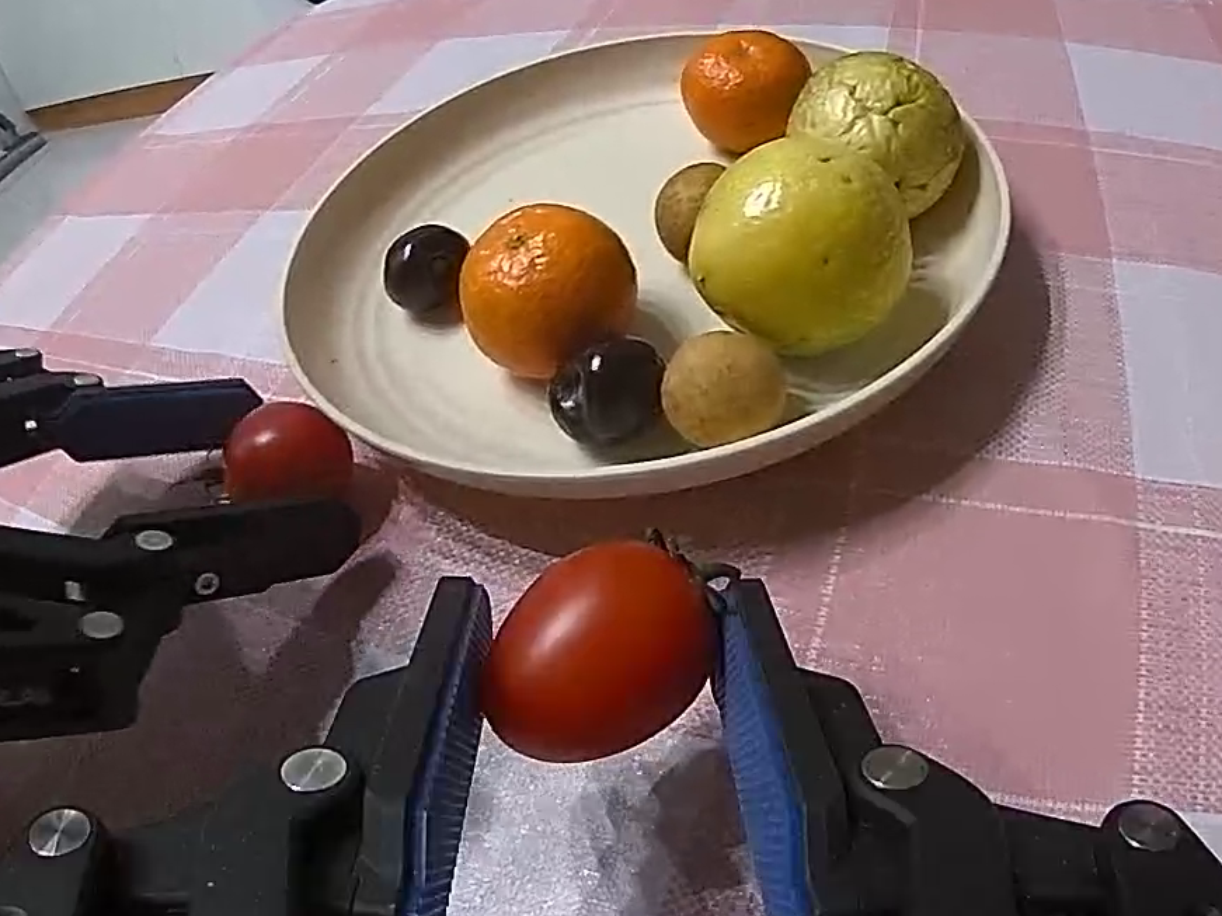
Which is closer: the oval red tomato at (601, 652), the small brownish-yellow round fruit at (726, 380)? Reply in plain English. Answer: It looks like the oval red tomato is nearer.
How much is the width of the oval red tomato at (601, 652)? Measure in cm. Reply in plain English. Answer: Probably around 3.3 centimeters.
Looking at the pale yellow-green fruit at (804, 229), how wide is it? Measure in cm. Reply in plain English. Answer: That'd be about 4.6 centimeters.
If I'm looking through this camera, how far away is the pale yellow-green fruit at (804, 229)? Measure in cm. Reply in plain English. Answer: Maybe 16.5 centimeters.
